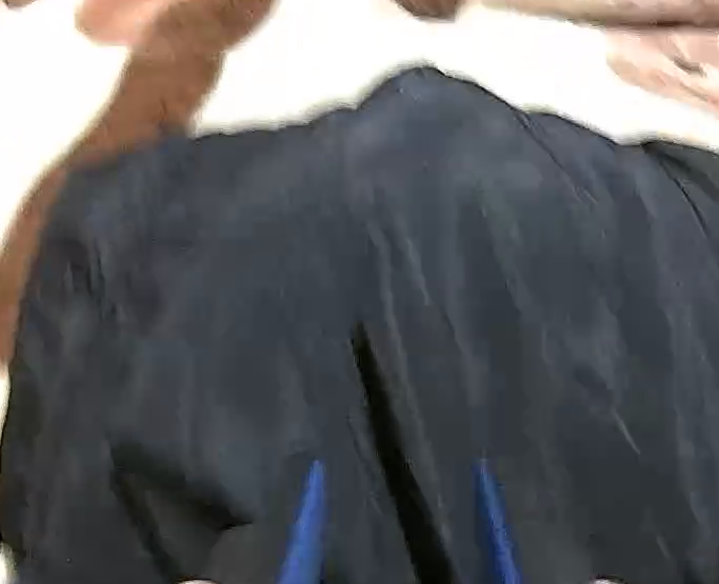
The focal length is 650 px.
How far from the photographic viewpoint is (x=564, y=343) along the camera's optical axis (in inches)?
6.45

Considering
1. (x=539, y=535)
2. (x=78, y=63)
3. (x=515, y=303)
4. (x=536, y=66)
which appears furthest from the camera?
(x=536, y=66)

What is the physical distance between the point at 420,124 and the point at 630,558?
145mm

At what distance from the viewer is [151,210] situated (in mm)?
201

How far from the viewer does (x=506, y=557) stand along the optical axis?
0.084 metres

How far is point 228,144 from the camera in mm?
217

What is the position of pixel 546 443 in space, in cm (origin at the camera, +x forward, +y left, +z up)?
(15.1, -4.6, -3.7)

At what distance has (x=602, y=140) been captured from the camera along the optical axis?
231mm

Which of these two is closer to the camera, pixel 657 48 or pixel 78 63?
pixel 78 63

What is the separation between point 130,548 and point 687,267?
0.179 meters

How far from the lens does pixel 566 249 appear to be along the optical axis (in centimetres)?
18.0

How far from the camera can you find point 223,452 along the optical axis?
0.152 metres

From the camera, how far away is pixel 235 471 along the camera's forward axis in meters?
0.150

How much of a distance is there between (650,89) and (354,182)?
34.1 centimetres

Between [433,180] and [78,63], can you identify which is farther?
[78,63]

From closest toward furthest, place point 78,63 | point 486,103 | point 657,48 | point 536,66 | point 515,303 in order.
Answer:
point 515,303 < point 486,103 < point 78,63 < point 536,66 < point 657,48

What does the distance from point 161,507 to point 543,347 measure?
10.6 cm

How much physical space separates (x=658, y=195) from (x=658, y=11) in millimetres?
359

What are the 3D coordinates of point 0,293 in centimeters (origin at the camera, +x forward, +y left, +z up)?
(23.9, 14.9, 0.0)

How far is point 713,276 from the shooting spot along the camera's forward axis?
0.181 metres

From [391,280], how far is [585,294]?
2.14 inches

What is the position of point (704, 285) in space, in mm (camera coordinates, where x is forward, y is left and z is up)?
(178, -105, 2)

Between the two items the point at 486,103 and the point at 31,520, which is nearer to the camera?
the point at 31,520
